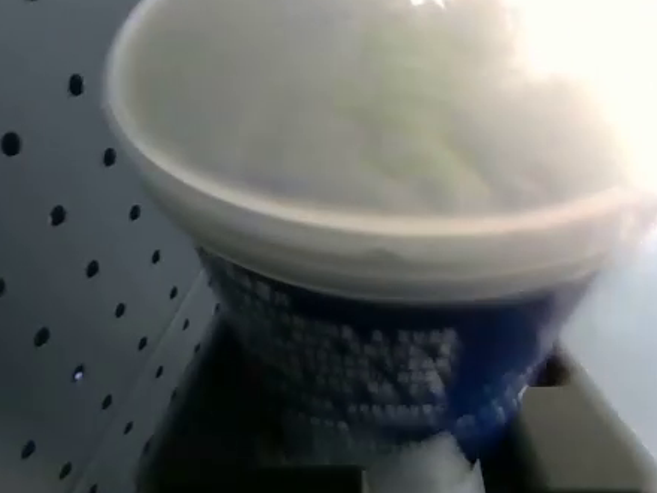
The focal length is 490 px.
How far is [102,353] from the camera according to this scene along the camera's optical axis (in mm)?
176

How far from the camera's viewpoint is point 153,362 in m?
0.210

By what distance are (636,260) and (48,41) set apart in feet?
1.046

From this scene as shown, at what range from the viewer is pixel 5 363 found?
136mm

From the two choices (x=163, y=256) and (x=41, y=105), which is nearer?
(x=41, y=105)

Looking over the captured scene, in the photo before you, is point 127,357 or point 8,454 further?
point 127,357

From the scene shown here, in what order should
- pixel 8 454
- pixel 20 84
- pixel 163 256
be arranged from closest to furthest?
1. pixel 20 84
2. pixel 8 454
3. pixel 163 256

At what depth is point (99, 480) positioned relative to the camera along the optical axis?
0.633 ft

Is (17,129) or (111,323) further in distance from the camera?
(111,323)

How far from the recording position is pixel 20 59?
122 millimetres

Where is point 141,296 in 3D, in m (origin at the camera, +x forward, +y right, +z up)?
(0.192, -0.074, -0.020)

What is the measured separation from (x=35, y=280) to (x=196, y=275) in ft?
0.308

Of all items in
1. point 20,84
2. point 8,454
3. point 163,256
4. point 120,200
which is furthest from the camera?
point 163,256

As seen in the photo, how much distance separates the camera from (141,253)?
187 millimetres

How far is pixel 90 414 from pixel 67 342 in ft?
0.118

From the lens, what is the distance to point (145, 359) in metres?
0.204

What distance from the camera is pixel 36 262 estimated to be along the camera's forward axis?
13.9cm

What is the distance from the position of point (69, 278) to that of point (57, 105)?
2.07 inches

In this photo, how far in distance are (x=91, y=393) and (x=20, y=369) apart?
0.038m

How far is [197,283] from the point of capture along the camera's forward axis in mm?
234

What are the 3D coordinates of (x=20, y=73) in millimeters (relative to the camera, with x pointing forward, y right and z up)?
(123, -77, 43)

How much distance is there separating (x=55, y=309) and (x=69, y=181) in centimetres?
4.0

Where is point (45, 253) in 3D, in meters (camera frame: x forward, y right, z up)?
(0.142, -0.082, -0.002)
